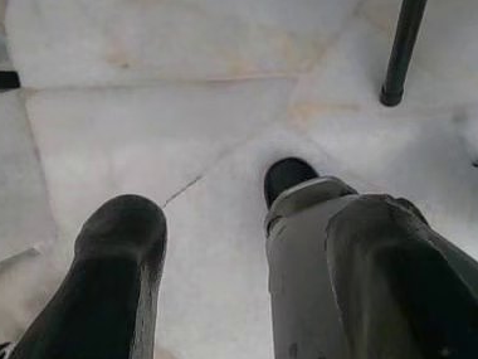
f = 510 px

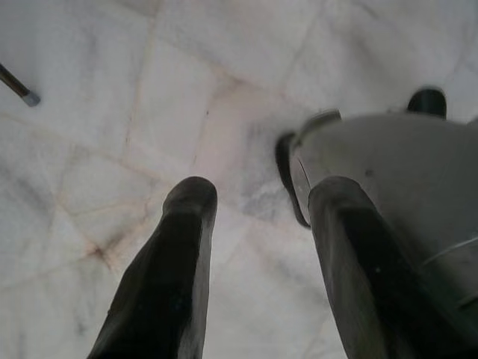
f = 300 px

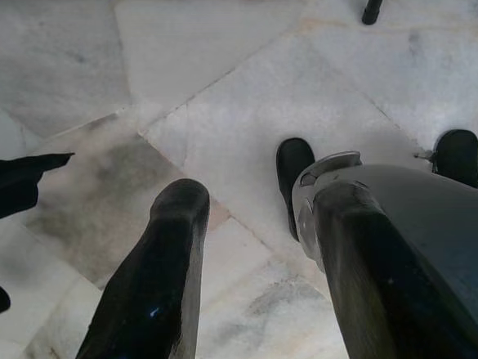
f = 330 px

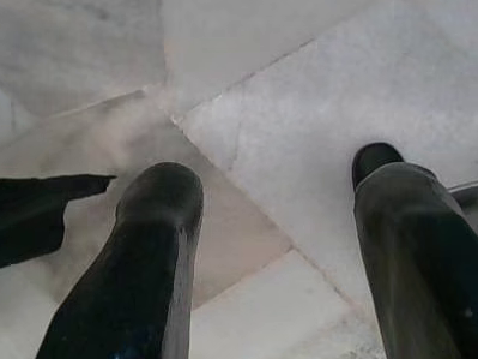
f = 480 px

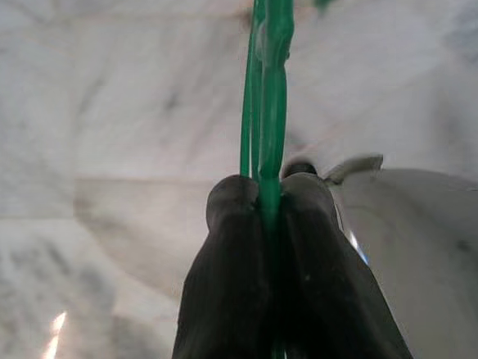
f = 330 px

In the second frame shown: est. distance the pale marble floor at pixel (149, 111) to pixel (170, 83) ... 6.7 centimeters
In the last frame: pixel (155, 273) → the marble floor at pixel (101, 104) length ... 36.0 centimeters
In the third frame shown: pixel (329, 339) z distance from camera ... 63.5 centimeters
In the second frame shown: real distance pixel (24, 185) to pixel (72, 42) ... 31.1 centimeters
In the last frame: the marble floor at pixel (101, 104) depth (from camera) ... 65.2 centimeters
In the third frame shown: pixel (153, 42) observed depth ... 56.7 centimeters
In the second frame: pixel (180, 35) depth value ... 53.3 centimeters
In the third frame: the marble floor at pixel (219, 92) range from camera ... 57.5 centimeters
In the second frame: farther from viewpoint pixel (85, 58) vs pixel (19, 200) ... pixel (19, 200)
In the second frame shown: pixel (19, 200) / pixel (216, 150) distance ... 43.8 centimeters
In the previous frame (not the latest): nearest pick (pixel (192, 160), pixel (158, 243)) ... pixel (158, 243)
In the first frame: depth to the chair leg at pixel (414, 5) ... 44.8 centimeters
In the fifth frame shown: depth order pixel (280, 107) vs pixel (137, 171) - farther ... pixel (137, 171)
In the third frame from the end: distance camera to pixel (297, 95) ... 56.8 centimeters
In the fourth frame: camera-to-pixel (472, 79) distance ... 56.8 centimeters
